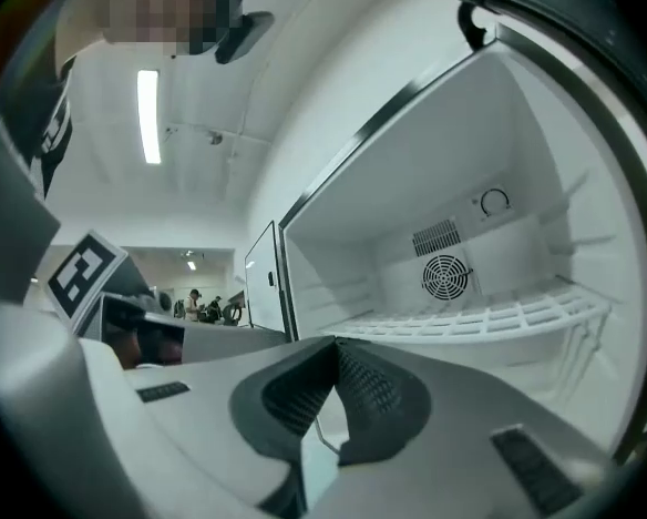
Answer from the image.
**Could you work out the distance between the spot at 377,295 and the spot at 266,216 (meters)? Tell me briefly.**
approx 1.730 m

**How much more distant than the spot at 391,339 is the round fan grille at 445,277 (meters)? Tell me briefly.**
Close to 0.079 m.

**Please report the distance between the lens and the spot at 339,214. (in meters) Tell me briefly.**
That's 0.250 m.

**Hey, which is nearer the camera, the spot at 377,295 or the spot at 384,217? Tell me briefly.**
Going with the spot at 384,217.

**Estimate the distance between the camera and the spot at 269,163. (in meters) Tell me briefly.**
Looks like 1.863 m.

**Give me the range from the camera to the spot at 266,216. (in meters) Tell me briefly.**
Around 1.813 m.

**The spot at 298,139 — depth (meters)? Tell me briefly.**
Looks like 1.281 m.

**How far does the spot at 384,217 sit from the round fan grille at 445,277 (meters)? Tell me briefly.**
0.149 m or so.

